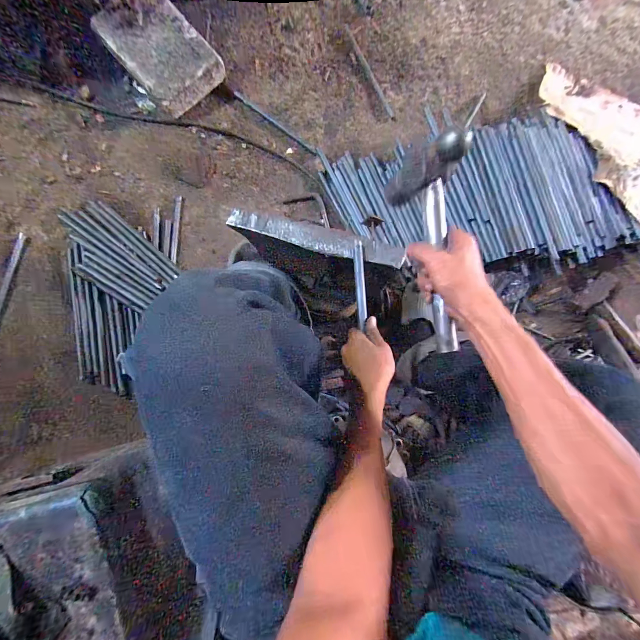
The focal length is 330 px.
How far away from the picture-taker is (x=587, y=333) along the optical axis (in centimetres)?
92.6

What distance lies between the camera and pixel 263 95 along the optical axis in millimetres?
965

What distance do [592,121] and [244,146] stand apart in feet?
3.555

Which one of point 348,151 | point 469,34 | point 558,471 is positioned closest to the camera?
point 558,471

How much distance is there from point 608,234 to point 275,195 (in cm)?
90.9

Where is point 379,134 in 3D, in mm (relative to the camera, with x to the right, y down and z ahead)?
(177, -555, 974)

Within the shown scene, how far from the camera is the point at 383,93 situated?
1012 millimetres

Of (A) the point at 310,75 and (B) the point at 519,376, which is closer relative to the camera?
(B) the point at 519,376

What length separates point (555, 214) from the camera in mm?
829

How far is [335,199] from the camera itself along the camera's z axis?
92.7cm

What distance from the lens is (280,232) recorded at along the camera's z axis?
55.5 centimetres

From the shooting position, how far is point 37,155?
876 mm

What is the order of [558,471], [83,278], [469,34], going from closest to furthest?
[558,471], [83,278], [469,34]

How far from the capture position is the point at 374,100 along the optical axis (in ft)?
3.309

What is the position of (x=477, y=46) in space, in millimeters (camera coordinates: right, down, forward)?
(524, -912, 1086)

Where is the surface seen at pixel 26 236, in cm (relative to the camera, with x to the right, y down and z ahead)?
(-75.3, -21.4, 83.5)

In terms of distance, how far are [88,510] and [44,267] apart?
705mm

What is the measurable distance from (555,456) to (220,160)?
0.987m

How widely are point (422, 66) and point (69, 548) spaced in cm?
144.3

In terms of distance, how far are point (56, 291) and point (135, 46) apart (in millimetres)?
678

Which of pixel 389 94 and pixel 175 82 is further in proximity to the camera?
pixel 389 94

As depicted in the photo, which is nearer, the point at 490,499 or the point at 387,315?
the point at 490,499

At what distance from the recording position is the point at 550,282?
888 mm
